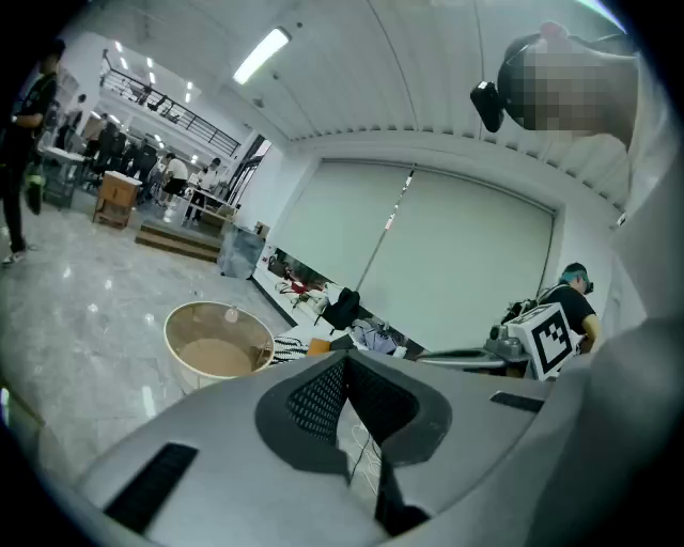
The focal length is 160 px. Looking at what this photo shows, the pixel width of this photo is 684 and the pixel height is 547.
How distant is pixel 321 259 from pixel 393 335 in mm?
1350

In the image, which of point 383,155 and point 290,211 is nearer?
point 383,155

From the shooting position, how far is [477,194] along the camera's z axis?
139.5 centimetres

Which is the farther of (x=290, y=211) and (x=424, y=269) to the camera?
(x=290, y=211)

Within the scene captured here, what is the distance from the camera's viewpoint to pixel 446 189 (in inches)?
62.12

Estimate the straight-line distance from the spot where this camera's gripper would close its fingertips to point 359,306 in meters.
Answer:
1.621

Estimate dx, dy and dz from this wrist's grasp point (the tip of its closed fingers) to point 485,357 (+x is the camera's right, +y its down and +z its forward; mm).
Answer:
(156, 45, 29)

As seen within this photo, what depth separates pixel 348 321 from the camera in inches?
64.44

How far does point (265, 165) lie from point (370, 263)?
372.3 centimetres

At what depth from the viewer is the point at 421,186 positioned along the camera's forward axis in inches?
67.96

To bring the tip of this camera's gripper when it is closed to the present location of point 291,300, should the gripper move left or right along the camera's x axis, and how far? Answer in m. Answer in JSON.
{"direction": "left", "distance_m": 0.679}

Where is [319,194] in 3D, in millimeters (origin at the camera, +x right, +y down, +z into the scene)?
(-399, -1271, 2467)

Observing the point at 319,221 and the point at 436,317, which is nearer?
the point at 436,317

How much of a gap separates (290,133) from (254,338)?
3.671 m

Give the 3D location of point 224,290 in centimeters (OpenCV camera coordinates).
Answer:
(-158.3, 23.0, 187.5)

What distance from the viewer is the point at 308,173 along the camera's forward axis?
2577mm

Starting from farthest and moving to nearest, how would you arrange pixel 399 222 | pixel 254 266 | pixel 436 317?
pixel 254 266
pixel 399 222
pixel 436 317

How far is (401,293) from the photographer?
5.397 feet

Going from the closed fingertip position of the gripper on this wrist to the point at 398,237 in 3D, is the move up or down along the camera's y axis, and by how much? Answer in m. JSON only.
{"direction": "up", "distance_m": 0.455}

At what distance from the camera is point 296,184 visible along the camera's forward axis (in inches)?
99.83

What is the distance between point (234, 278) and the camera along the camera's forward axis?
7.719 feet

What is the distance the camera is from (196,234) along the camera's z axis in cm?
240.7

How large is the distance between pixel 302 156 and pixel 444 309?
3.358 m

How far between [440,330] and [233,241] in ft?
9.498

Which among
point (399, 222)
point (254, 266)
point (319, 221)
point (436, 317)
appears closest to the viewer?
point (436, 317)

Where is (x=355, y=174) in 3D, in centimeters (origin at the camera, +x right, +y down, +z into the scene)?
(17.7, -148.5, 221.8)

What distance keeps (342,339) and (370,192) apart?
1.842m
